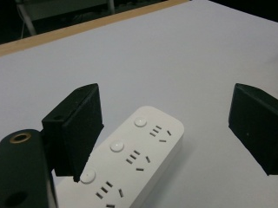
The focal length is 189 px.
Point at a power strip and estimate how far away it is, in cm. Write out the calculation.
Pixel: (135, 159)
Opposite edges: (101, 144), (148, 193)
Apparent size = √((148 - 101)² + (193 - 144)²) = 68 px
Physical size ≈ 7.0 cm
Distance = focal length · physical size / apparent size = 189 · 7.0 / 68 = 19.5 cm
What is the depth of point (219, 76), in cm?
35.0
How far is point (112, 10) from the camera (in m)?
1.65
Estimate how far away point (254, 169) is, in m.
0.22
